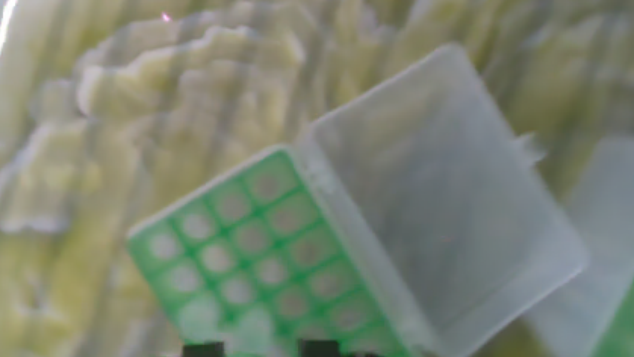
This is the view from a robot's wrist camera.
- point <338, 65> camera depth: 42.6 centimetres
- distance to point <192, 50> minus distance to point <295, 303>: 12.5 centimetres
- measured depth of point <61, 41>: 42.6 centimetres
- distance camera to point <556, 133>: 42.8 centimetres
- point <318, 200> camera depth: 29.9 centimetres
- camera range to point <26, 212>: 43.7 centimetres
- distance from point <295, 303> to point <61, 41>: 24.4 centimetres
- true distance point <338, 65> to point <192, 50>: 9.2 centimetres
